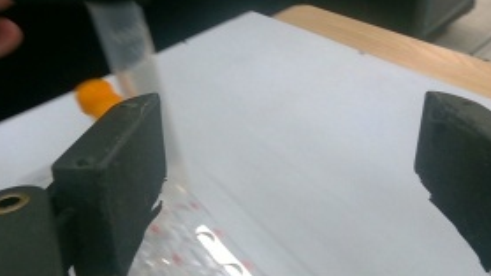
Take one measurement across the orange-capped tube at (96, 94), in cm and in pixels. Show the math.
Physical span ~ 1.9 cm
Edges: (81, 106), (109, 85)
Span in pixels = sqrt((109 - 81)**2 + (106 - 85)**2) = 35 px
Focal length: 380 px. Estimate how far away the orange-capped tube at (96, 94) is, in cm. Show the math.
Distance = focal length * physical span / span in pixels = 380 * 1.9 / 35 = 20.6 cm
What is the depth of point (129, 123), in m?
0.083
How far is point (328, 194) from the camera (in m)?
0.298
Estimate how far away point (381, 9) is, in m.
1.430
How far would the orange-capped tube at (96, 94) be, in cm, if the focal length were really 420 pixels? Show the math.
Distance = focal length * physical span / span in pixels = 420 * 1.9 / 35 = 22.8 cm
